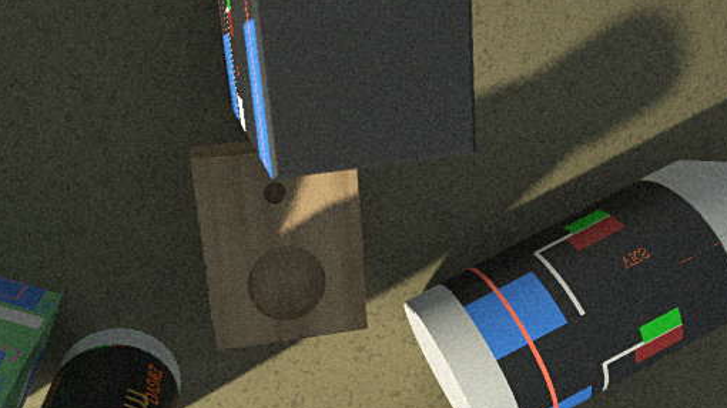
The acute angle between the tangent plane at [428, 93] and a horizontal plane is 0 deg.
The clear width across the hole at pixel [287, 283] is 0.028 meters.
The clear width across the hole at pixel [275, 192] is 0.008 meters.
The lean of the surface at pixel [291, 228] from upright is 90 deg.
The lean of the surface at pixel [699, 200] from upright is 34 deg.
